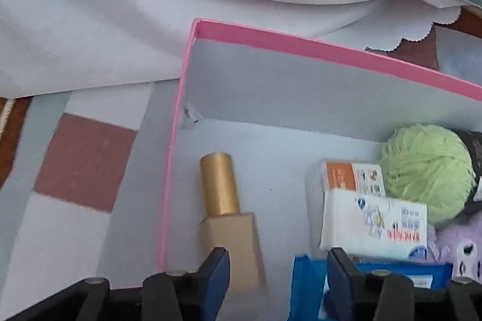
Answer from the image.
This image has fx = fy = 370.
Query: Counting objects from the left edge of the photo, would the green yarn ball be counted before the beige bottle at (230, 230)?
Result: no
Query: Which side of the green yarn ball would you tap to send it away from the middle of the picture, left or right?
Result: left
